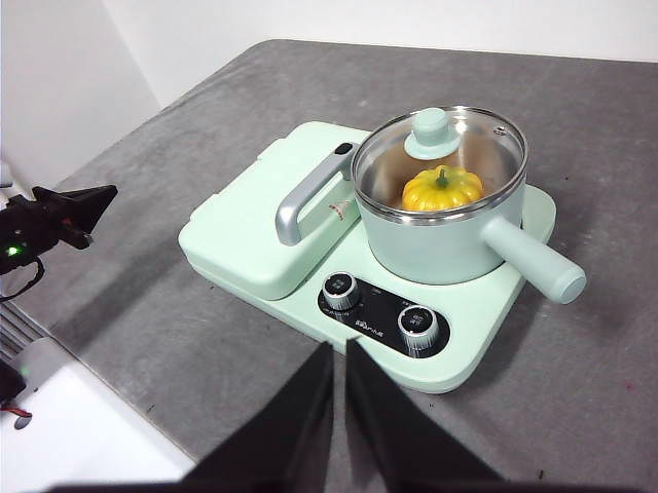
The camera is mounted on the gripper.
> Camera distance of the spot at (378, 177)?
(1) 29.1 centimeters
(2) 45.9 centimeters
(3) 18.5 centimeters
(2)
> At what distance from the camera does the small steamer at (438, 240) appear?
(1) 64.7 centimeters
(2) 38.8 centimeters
(2)
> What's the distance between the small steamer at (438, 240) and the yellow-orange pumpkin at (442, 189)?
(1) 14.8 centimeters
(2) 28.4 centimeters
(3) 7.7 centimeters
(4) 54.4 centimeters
(3)
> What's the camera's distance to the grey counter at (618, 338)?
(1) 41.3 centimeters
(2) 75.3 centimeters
(1)
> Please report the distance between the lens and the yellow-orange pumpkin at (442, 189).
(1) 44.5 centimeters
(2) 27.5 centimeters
(1)
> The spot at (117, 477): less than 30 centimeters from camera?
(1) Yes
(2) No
(2)
